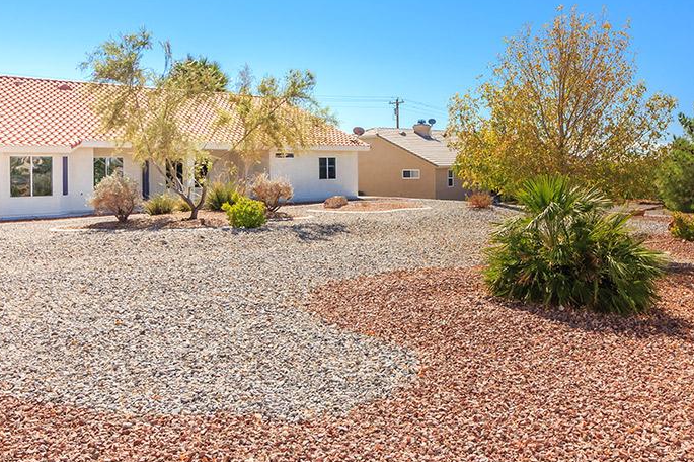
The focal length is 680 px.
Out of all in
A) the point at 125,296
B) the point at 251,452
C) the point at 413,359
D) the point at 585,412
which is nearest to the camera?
the point at 251,452

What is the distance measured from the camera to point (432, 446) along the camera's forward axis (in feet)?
16.1

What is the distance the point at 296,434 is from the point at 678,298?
25.1 ft

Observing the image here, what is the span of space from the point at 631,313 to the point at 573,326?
1162 millimetres

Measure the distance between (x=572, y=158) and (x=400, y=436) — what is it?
1178 centimetres

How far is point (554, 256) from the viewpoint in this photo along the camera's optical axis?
30.5ft

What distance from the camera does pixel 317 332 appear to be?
7901mm

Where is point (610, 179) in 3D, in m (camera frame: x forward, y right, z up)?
(15.29, 5.79, 1.14)

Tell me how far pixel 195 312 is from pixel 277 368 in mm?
2593

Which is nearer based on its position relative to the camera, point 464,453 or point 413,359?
point 464,453

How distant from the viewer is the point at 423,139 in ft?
153

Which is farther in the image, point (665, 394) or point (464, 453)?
point (665, 394)

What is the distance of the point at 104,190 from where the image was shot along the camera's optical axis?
19864 millimetres

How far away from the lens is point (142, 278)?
11.3 metres

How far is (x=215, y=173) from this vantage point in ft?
97.6

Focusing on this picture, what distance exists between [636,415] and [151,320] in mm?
5381

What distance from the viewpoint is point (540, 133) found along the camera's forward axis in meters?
15.5

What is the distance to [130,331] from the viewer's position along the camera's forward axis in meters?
7.73

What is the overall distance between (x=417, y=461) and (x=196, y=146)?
20.6 meters

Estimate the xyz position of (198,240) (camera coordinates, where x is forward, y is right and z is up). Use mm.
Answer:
(16018, -3522, -217)

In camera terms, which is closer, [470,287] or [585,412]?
[585,412]

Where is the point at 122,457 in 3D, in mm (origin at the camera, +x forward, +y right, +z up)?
(4521, -1485, -1488)

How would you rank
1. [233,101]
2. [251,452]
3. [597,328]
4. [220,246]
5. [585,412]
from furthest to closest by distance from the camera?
[233,101] > [220,246] > [597,328] > [585,412] > [251,452]
